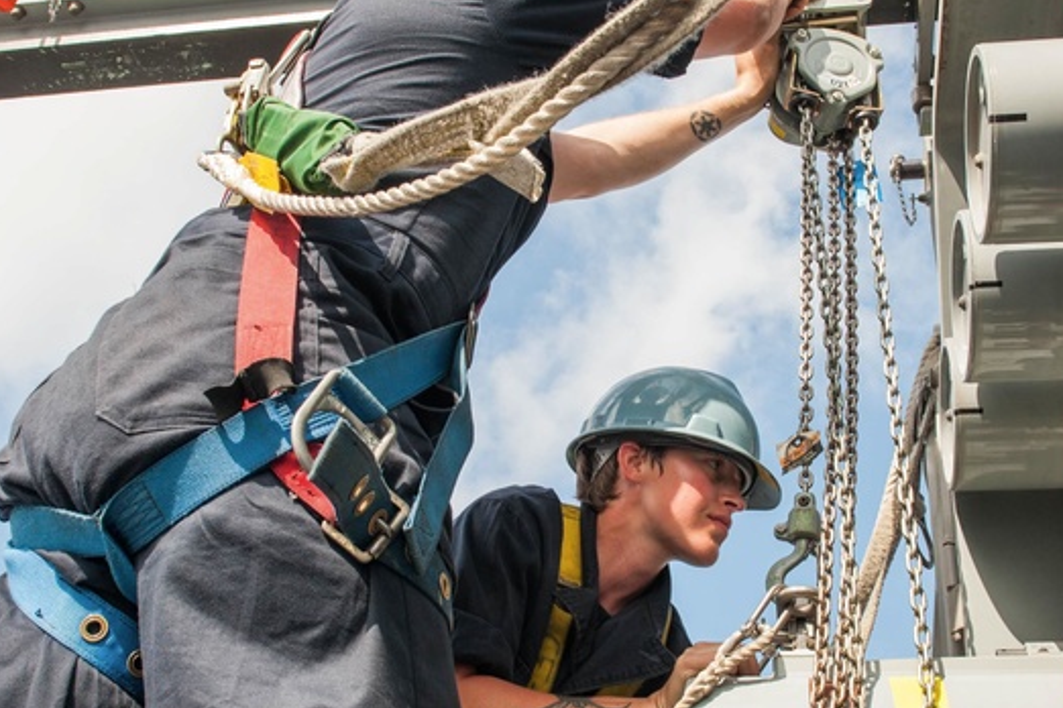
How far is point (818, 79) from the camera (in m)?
3.295
